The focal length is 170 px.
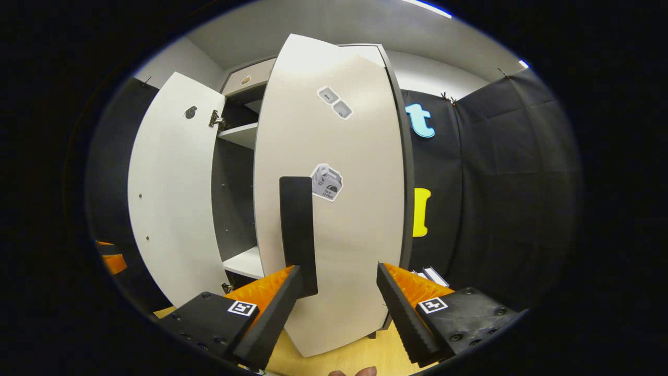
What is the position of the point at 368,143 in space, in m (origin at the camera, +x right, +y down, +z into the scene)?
(0.061, -0.099, 0.288)

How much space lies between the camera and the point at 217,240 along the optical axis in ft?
1.246

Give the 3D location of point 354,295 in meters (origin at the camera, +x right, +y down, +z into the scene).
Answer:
(0.042, 0.253, 0.297)

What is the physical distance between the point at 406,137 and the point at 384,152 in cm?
6.3

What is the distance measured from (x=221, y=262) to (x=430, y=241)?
1.045 meters

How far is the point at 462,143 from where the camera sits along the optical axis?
0.830 meters

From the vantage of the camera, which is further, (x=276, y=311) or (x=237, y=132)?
(x=237, y=132)

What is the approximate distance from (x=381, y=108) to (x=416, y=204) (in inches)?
29.10

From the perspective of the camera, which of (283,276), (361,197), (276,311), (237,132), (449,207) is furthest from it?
(449,207)

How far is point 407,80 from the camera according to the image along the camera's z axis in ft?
3.029

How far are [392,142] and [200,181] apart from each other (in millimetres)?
463

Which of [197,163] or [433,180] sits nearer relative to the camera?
[197,163]

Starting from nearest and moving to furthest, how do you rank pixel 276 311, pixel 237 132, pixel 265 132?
pixel 276 311 < pixel 265 132 < pixel 237 132

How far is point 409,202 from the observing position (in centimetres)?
29.2

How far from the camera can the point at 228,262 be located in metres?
0.399

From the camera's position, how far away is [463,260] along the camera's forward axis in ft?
2.425

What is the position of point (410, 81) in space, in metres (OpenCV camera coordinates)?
(0.581, -0.958, 0.921)

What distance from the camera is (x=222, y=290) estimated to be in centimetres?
33.6

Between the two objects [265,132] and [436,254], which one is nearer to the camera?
[265,132]

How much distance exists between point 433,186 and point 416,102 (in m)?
0.662

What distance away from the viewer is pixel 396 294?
8.4 centimetres

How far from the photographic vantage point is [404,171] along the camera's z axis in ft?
0.967

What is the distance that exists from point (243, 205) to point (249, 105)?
0.416 metres
